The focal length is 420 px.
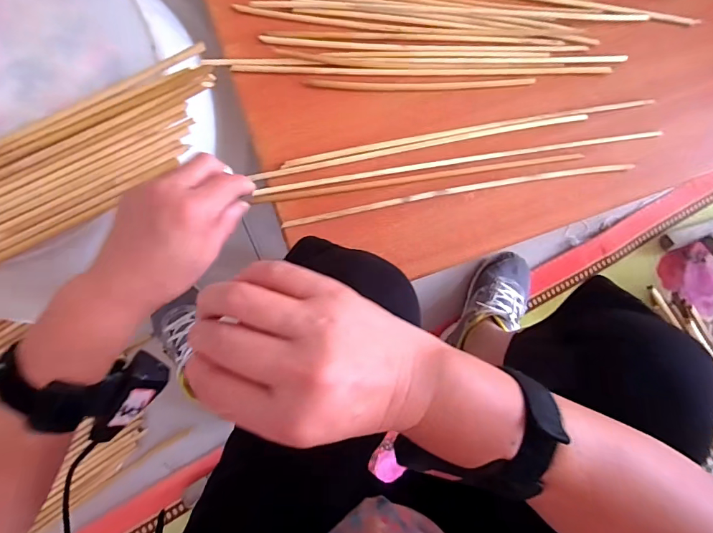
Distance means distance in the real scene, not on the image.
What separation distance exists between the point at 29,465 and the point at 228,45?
17.77 inches

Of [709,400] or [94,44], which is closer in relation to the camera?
[709,400]

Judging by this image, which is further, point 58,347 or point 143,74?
point 143,74

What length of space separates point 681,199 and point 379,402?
0.933 meters

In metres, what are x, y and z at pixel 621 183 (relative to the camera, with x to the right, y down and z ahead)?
(0.356, -0.114, 0.582)

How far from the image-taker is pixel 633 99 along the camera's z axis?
22.95 inches

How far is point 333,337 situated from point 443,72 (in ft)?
1.441

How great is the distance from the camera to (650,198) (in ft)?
2.775

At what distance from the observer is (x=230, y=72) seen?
0.479 m

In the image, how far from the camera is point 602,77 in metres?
0.570

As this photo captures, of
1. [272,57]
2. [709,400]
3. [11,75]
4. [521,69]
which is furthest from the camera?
[521,69]

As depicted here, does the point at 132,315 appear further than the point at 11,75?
No

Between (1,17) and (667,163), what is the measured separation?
31.49 inches

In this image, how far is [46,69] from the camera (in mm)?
384

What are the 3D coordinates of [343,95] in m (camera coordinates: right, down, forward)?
(-0.017, -0.207, 0.501)

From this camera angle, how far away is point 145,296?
0.279m

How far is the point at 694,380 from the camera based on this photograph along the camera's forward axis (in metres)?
0.317

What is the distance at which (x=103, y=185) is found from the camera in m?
0.375

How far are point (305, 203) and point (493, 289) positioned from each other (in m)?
0.386

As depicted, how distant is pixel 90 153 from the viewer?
0.374 metres

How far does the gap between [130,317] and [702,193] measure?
104.7 centimetres

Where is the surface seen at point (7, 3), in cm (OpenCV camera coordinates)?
(-33.0, -24.8, 37.4)

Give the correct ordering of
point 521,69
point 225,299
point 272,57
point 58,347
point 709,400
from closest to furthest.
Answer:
point 225,299, point 58,347, point 709,400, point 272,57, point 521,69
